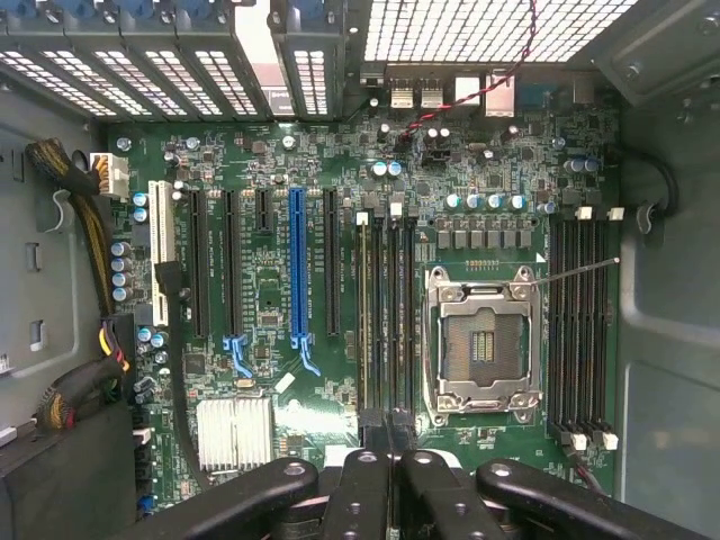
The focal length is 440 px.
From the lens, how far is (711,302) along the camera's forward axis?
0.225m

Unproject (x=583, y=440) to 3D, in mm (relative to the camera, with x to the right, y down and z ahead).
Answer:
(140, 103, 274)

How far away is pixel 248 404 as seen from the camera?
27.4cm

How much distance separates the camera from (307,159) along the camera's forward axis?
276 mm

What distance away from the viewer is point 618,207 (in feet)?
0.942

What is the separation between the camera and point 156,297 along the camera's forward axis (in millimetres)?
262

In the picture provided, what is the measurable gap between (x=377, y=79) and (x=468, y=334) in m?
0.164

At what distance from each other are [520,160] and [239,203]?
18.0cm

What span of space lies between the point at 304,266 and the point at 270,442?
0.114 metres

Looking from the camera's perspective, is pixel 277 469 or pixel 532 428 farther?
pixel 532 428

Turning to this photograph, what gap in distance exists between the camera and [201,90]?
0.221 metres

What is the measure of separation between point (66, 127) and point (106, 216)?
5.2cm

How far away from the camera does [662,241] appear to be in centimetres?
25.8

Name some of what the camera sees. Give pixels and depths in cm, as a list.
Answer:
- finned silver heatsink (236, 433): 27.4 cm
- green motherboard (270, 271): 27.9 cm
- seated stick (363, 316): 28.1 cm

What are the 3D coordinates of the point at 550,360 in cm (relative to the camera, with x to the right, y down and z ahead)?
(12.5, 5.5, 28.7)

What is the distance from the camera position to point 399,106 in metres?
0.262

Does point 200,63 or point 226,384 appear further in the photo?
point 226,384

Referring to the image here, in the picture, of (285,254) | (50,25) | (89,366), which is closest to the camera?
(50,25)
